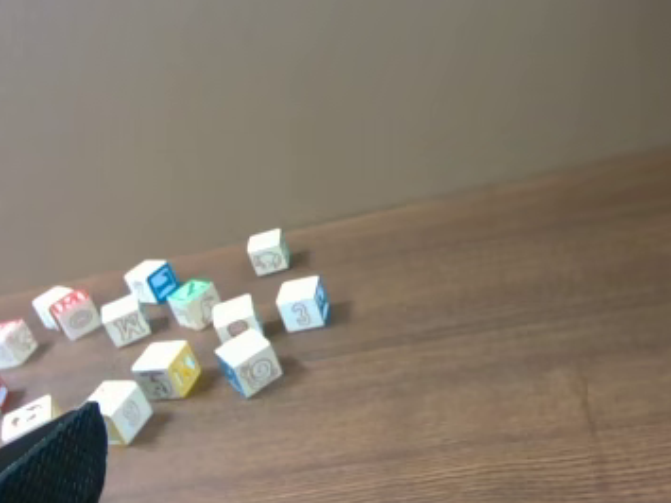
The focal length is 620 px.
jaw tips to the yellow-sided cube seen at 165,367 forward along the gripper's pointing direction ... 26.3 cm
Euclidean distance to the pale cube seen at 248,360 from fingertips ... 33.0 cm
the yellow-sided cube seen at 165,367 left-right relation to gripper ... left
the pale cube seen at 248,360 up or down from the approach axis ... down
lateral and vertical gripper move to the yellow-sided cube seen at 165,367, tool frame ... left: 16.2 cm / down: 19.6 cm
